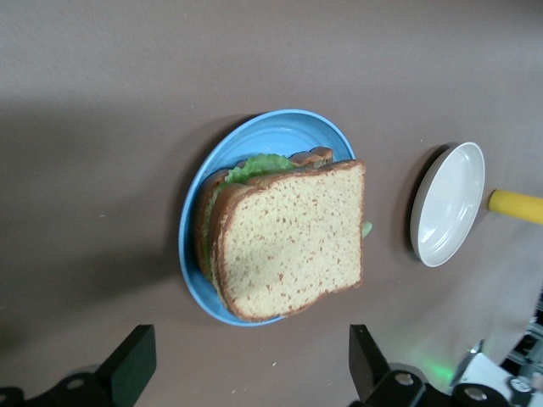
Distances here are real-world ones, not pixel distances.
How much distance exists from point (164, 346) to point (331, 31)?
1.040 feet

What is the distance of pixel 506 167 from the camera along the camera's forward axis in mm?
681

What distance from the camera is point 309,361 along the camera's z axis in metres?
0.423

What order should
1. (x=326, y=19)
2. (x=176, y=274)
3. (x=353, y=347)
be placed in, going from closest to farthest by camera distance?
(x=353, y=347)
(x=176, y=274)
(x=326, y=19)

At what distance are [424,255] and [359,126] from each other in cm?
27.0

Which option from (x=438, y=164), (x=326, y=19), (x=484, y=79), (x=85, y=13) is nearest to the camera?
(x=85, y=13)

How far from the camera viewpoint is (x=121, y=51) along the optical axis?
0.663 feet

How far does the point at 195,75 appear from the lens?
234mm

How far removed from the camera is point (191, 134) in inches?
9.63

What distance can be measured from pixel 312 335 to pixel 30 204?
33.3cm

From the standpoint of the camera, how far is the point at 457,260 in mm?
653

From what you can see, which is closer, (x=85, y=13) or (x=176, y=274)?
(x=85, y=13)

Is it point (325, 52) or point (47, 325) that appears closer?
point (47, 325)

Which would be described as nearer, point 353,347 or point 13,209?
point 353,347

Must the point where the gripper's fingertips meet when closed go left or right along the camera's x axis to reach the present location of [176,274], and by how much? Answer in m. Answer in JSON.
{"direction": "left", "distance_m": 0.070}

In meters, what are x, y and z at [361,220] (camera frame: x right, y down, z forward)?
(0.076, 0.012, 0.288)

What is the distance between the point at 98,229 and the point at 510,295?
3.966 ft

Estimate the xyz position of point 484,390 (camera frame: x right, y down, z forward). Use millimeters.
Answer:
(61, 53, 94)

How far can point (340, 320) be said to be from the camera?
443 mm

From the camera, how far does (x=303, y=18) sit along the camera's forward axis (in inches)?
10.89

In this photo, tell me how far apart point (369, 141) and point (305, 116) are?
4.96 inches

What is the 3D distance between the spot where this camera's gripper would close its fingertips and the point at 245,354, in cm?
20.4

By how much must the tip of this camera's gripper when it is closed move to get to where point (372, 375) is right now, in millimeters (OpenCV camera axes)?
(44, -4, -51)

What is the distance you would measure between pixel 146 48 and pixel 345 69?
19.3 cm

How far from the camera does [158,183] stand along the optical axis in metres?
0.239

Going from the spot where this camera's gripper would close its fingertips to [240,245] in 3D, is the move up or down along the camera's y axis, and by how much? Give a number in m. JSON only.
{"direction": "up", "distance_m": 0.036}

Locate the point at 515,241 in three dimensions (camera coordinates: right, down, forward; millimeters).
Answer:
(653, 92, 882)
